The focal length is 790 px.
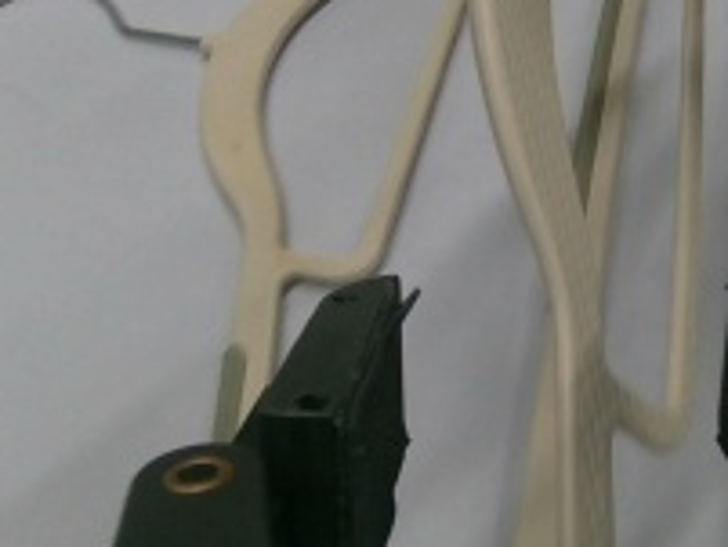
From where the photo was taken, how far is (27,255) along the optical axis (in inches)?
8.65

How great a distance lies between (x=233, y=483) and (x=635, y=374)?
133 mm

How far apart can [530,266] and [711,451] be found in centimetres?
6.4

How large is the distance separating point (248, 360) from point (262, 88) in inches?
3.64

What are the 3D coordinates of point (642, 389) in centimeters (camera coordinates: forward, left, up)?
(17.8, -6.6, -2.7)

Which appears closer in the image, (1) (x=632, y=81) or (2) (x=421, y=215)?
(2) (x=421, y=215)

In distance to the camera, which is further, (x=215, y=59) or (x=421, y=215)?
(x=215, y=59)

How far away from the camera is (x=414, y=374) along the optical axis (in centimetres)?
18.7

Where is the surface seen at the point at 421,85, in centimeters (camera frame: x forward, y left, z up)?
(23.9, -1.8, 5.7)

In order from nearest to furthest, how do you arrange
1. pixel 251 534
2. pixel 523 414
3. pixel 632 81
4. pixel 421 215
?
pixel 251 534 < pixel 523 414 < pixel 421 215 < pixel 632 81

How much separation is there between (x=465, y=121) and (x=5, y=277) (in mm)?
130

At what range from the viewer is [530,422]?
0.581 feet

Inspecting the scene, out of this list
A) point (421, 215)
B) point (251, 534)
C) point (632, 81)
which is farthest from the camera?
point (632, 81)

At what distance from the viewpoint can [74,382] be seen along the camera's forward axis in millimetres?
197

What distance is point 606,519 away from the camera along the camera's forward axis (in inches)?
6.38

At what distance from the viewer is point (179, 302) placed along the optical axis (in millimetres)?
206

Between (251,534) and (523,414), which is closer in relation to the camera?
(251,534)

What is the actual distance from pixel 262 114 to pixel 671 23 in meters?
0.13

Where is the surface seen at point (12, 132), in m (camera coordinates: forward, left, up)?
(0.246, 0.100, 0.041)

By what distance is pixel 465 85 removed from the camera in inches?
9.42

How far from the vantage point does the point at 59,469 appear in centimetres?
18.5

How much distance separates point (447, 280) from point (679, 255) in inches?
2.39

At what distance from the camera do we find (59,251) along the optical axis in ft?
0.72
